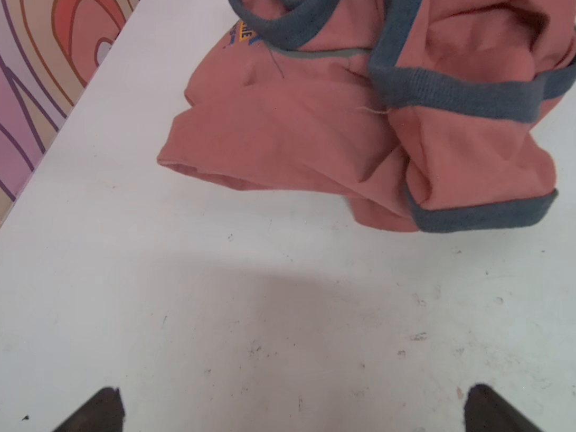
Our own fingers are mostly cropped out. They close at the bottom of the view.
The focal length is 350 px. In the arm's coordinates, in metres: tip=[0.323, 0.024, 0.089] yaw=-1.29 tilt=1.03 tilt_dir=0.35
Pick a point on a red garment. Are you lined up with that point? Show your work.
Red garment: at (326, 112)
Going straight down, the gripper lands at: (309, 426)
Offset right in the image ≈ 0.017 m
Offset up in the image ≈ 0.128 m
Image right, in the arm's axes = (cos(yaw), sin(yaw)) = (cos(-1.29), sin(-1.29)) = (0.277, -0.961)
Image up, in the arm's axes = (-sin(yaw), cos(yaw)) = (0.961, 0.277)
Move = offset right × image right + offset up × image up = 0.017 × (0.277, -0.961) + 0.128 × (0.961, 0.277) = (0.128, 0.019) m
Target = tip + move = (0.323, 0.024) + (0.128, 0.019) = (0.451, 0.043) m
Distance to move = √(0.128² + 0.019²) = 0.129 m
Lined up (within 0.02 m)? 0.129 ≥ 0.02, so no
